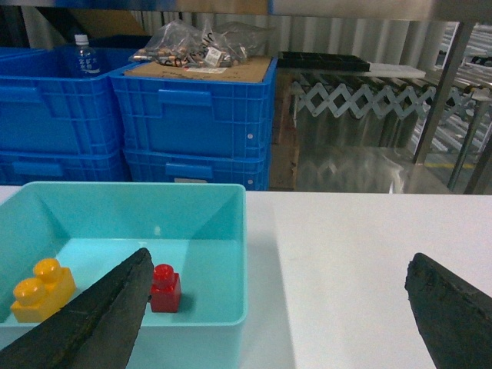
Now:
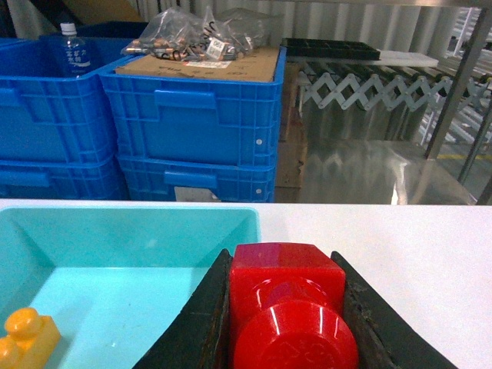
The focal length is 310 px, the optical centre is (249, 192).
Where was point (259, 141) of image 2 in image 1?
[250, 136]
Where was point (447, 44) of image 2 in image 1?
[436, 58]
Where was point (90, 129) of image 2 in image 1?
[100, 124]
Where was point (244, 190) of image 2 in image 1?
[237, 180]
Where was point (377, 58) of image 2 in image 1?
[367, 70]
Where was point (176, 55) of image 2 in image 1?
[178, 62]
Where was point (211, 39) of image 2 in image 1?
[209, 48]
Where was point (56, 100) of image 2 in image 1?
[72, 98]
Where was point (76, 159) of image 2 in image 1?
[87, 151]
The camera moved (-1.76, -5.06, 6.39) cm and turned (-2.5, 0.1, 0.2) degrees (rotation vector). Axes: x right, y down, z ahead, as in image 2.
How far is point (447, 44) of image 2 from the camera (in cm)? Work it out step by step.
In image 1: (436, 58)
Lens distortion: small
Corrected for the turn = (436, 58) rotated by (2.5, -0.1, -0.2) degrees = (439, 41)
Parallax in x = 439 - 447 = -8 px, too small to triangulate
Depth by eye ≈ 184.0 cm
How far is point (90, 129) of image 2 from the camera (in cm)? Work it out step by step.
In image 1: (100, 124)
Lens distortion: small
Corrected for the turn = (100, 124) rotated by (2.5, -0.1, -0.2) degrees = (97, 110)
Parallax in y = 110 - 129 = -19 px
Pixels from centre = 110 - 192 = -82 px
Depth = (focal length · move down - pixels from centre · move ahead) / parallax = (310 · (-5.06) - (-82) · 6.39) / (-19) = (-1568.6 - (-523.98)) / (-19) = -1044.62 / (-19) = 55.0 cm
